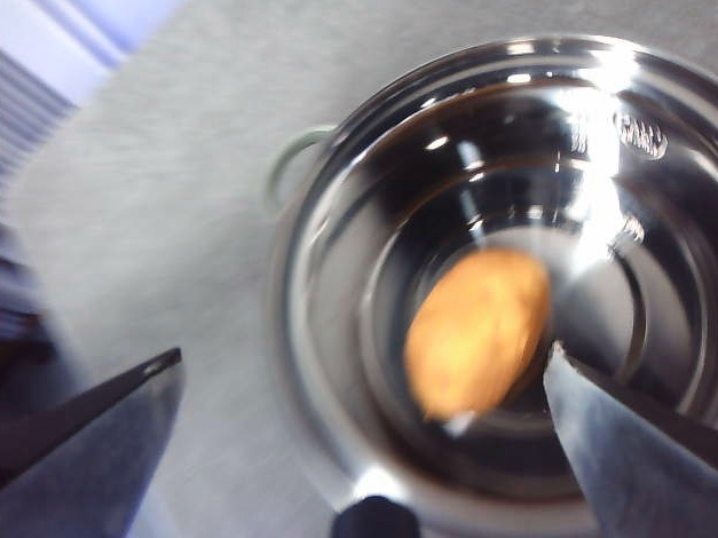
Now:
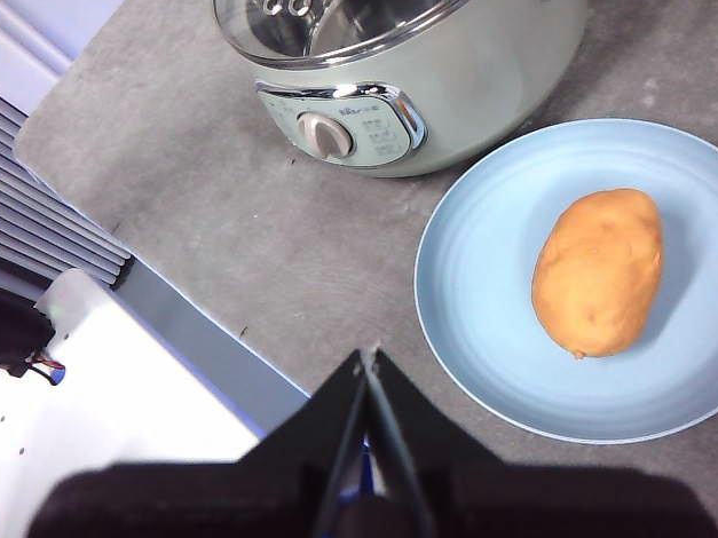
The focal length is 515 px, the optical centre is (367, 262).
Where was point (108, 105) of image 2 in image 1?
[112, 191]
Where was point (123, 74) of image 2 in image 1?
[134, 151]
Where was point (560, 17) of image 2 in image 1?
out of view
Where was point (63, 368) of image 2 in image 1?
out of view
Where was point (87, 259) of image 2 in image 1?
hidden
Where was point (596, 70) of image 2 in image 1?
out of view
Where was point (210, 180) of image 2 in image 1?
[221, 369]
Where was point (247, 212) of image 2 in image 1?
[260, 443]
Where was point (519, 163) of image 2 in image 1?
out of view
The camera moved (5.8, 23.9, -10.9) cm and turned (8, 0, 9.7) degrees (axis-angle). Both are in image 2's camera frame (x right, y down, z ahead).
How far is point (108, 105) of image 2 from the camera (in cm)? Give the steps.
In image 1: (112, 191)
Lens distortion: small
With the camera's turn undone = (112, 191) rotated by (-8, 0, -9.7) degrees = (111, 307)
Shift in y = 307 - 105 = 202 px
Pixels from centre = 307 - 262 = 45 px
Depth = (focal length * move down - pixels from centre * move ahead) / shift = (515 * 23.9 - 45 * (-10.9)) / 202 = (12308.5 - (-490.5)) / 202 = 12799 / 202 = 63.4 cm
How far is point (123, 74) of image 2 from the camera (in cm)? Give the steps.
In image 1: (134, 151)
Lens distortion: small
With the camera's turn undone = (134, 151) rotated by (-8, 0, -9.7) degrees = (128, 264)
Shift in y = 264 - 74 = 190 px
Pixels from centre = 264 - 262 = 2 px
Depth = (focal length * move down - pixels from centre * move ahead) / shift = (515 * 23.9 - 2 * (-10.9)) / 190 = (12308.5 - (-21.8)) / 190 = 12330.3 / 190 = 64.9 cm
